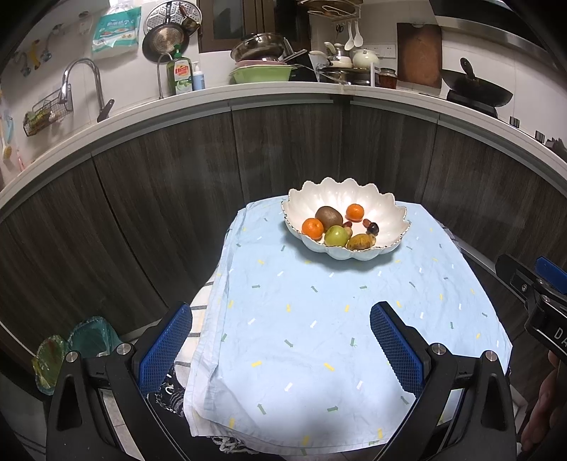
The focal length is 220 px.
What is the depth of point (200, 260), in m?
0.71
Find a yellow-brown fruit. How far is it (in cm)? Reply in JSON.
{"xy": [360, 242], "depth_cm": 38.3}
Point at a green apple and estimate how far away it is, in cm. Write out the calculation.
Location: (336, 235)
Edges: (325, 235), (348, 236)
Size in pixels = √((348 − 325)² + (236 − 235)²) = 23 px
Physical size ≈ 4.6 cm
Depth = focal length × physical size ÷ size in pixels = 220 × 4.6 ÷ 23 = 44.0 cm
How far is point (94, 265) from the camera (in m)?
0.48
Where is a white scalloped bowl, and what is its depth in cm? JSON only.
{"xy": [386, 216], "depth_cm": 48.6}
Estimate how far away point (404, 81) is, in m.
0.79
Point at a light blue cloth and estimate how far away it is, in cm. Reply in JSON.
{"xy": [319, 336], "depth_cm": 29.8}
